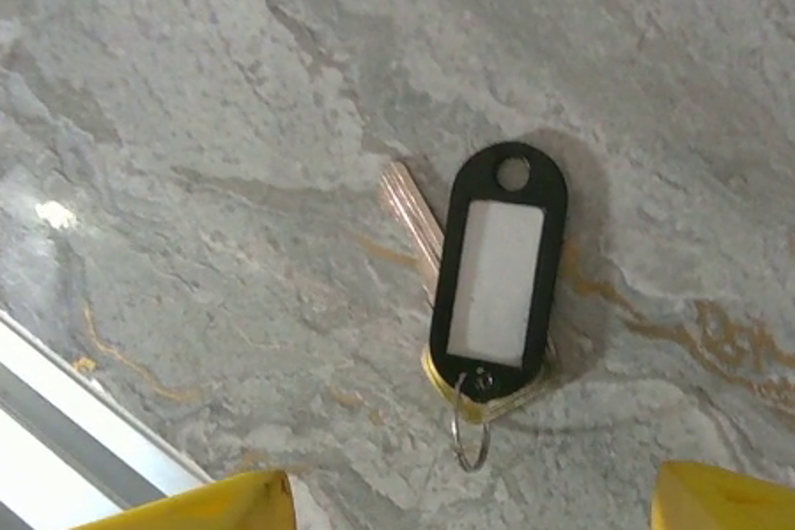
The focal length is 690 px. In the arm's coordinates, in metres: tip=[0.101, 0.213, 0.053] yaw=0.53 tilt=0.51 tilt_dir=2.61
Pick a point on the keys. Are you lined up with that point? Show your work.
Keys: pixel (496, 279)
Going straight down, the gripper lands at: (528, 424)
Offset right in the picture ~ -0.006 m
Offset up in the picture ~ 0.028 m
Picture right, in the arm's axes = (cos(yaw), sin(yaw)) = (cos(0.53), sin(0.53)) = (0.863, 0.506)
Picture up, in the arm's axes = (-sin(yaw), cos(yaw)) = (-0.506, 0.863)
Move = offset right * picture right + offset up * picture up = -0.006 * (0.863, 0.506) + 0.028 * (-0.506, 0.863) = (-0.019, 0.021) m
Goal = tip + move = (0.101, 0.213) + (-0.019, 0.021) = (0.082, 0.234) m
Length of the move = sqrt((-0.019)**2 + 0.021**2) = 0.028 m
Lined up (within 0.02 m)? 0.028 >= 0.02, so no
